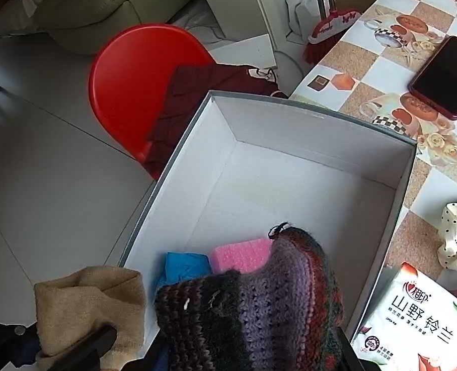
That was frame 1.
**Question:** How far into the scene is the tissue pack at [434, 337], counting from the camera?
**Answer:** 18.4 cm

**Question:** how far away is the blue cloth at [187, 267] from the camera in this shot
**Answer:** 29.2 cm

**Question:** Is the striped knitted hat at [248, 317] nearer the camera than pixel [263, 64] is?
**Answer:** Yes

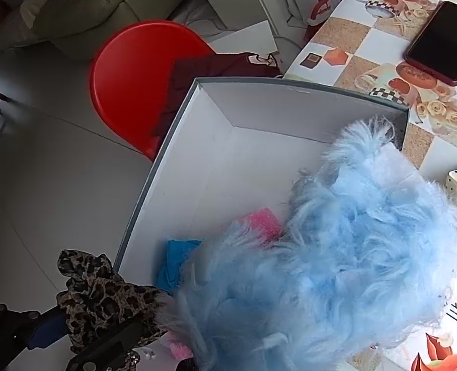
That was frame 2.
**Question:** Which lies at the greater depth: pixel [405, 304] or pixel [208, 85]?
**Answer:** Pixel [208, 85]

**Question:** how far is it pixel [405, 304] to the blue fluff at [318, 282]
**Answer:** 2.9 cm

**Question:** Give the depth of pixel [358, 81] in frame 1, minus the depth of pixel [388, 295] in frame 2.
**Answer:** 29.4 cm

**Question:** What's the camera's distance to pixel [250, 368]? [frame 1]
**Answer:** 8.5 cm

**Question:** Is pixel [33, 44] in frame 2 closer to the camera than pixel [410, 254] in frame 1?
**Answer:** No

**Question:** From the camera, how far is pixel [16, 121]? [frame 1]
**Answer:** 182.1 cm

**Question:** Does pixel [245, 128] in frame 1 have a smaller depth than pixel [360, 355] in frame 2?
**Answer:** No

